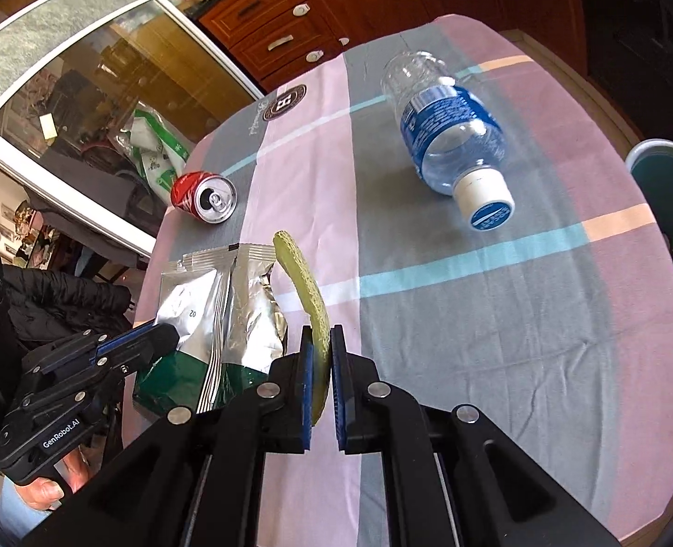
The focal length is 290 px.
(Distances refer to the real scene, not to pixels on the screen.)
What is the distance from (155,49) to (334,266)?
3.440ft

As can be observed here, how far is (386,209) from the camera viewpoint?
0.208 metres

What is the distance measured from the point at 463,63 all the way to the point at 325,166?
0.202 m

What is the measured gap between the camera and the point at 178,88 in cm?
71.5

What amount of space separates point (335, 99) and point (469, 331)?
1.000ft

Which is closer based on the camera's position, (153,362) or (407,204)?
(153,362)

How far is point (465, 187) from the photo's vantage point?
0.441ft

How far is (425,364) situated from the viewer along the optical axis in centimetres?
15.3

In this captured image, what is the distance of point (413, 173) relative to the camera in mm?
208

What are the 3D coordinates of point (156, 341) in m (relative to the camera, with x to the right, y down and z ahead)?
(-0.100, 0.039, 0.134)

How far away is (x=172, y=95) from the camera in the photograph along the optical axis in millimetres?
734

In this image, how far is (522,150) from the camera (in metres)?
0.167

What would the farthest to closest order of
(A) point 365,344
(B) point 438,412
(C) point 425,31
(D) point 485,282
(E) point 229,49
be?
(E) point 229,49, (C) point 425,31, (A) point 365,344, (D) point 485,282, (B) point 438,412

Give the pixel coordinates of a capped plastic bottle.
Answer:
(451, 135)

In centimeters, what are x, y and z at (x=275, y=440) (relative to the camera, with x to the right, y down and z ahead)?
(-1.5, 4.4, 6.5)

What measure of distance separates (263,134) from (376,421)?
0.389 m

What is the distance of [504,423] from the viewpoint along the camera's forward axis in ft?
0.384

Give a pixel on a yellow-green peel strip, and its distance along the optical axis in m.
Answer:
[306, 284], 0.112 m

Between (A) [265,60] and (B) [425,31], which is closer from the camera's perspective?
(B) [425,31]
